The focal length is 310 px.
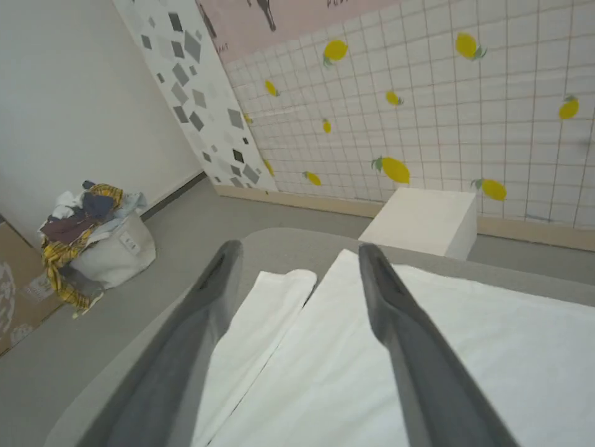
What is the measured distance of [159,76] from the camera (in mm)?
1377

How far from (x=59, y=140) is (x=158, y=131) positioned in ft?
1.752

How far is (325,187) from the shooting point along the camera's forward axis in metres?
1.174

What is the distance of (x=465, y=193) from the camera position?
828mm

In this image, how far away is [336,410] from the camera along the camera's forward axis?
0.274 metres

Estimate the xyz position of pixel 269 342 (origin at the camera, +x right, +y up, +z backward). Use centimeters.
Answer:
(-3.3, -14.3, -36.6)

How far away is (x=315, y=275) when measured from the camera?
44.0 cm

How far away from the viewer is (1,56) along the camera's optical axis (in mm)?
1282

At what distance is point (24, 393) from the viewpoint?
1.082 metres

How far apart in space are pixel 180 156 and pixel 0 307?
4.048 feet

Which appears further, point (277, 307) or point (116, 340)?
point (116, 340)

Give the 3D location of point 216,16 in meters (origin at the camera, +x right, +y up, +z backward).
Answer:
(-0.262, 0.672, -0.965)

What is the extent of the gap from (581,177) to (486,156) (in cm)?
18.7

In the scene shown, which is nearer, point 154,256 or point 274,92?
point 274,92

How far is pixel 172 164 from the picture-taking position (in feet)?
6.504

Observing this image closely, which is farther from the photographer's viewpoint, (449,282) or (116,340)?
(116,340)

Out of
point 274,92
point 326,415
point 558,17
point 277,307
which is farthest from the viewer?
point 274,92

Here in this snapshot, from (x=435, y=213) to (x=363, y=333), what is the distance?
0.568m

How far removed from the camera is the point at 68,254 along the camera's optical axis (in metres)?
1.304

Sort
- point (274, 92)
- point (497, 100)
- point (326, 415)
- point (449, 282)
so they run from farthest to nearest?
point (274, 92) → point (497, 100) → point (449, 282) → point (326, 415)

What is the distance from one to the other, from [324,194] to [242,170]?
0.477m

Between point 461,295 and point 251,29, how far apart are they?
94.8 cm

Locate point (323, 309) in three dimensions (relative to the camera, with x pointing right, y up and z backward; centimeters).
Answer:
(3.2, -10.7, -38.1)
